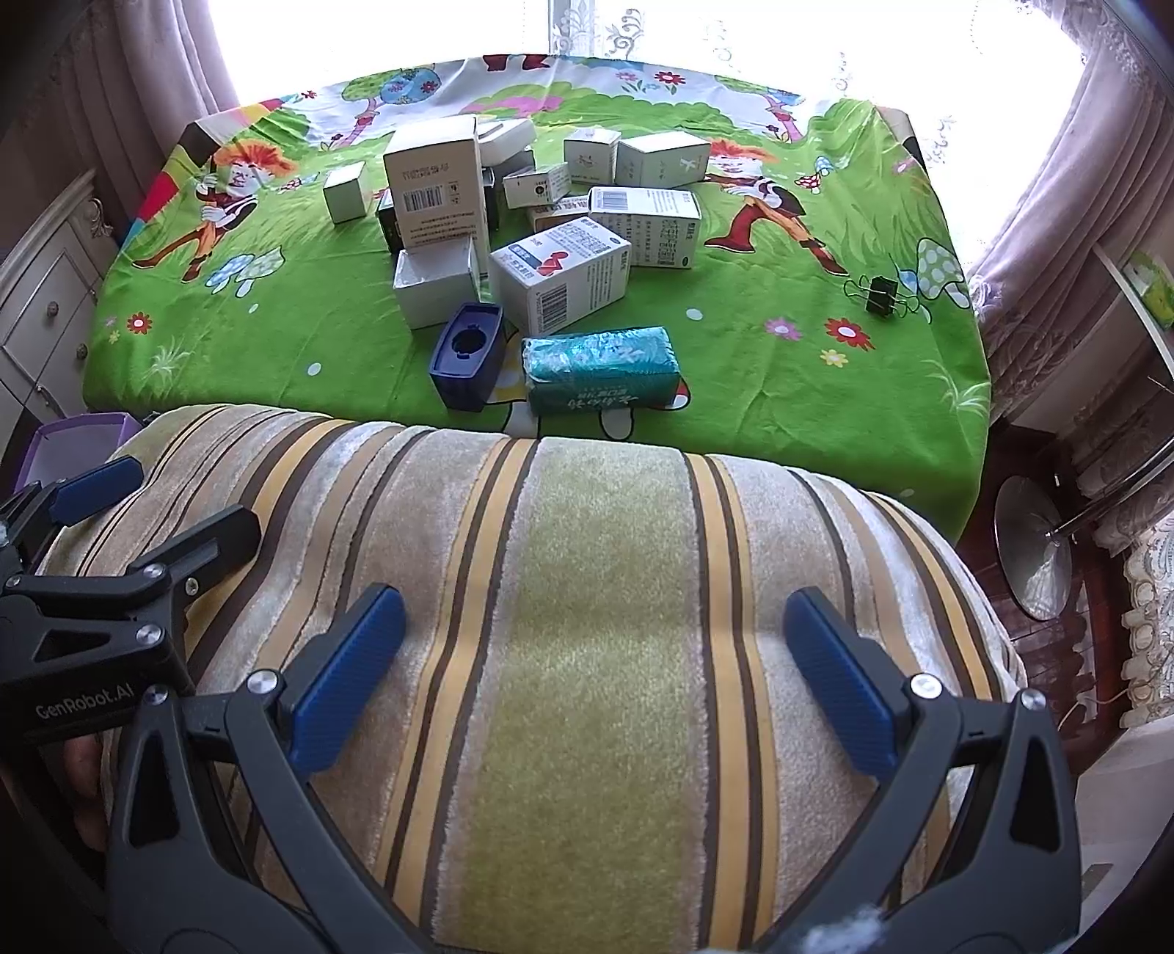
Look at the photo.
Verify: width of the teal packet > 0.07 m?
No
How far off is the teal packet from whoever took this picture? (Unit: m) No need to be exact.
Roughly 0.19 m from the viewpoint.
Roughly how long would you say the teal packet is? (Unit: m) No need to be exact.
Somewhere around 0.07 m.
Can you estimate how far the tall white box near <556, 276> is from the teal packet near <601, 369>? (Unit: m) No need to be exact.
About 0.06 m.
What distance is the tall white box near <556, 276> from the camera at? (Unit: m) No need to be exact.
Roughly 0.21 m from the viewpoint.
